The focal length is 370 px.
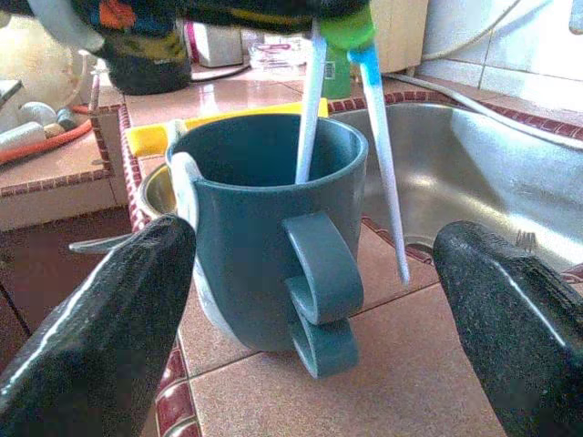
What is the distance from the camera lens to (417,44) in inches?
25.05

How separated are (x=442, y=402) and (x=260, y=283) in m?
0.091

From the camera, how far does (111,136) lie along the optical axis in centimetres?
61.6

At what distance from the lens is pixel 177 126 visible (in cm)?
16.6

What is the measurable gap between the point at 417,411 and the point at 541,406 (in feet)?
0.318

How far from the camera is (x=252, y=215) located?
4.66 inches

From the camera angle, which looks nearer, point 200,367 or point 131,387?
point 131,387

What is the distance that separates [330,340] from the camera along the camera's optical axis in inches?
4.75

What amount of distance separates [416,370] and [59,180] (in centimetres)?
66.3

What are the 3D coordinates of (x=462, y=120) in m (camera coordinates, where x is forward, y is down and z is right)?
(0.533, -0.137, 0.254)

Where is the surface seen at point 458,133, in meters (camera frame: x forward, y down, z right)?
(0.545, -0.121, 0.253)

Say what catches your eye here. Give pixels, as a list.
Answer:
- thin blue-and-white stick [383,164]

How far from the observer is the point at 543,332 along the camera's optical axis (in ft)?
0.196

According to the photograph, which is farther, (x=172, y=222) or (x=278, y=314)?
(x=278, y=314)

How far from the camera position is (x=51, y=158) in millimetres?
713

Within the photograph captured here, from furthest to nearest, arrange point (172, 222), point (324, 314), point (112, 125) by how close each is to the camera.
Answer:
point (112, 125) → point (324, 314) → point (172, 222)

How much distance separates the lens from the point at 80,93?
0.918m
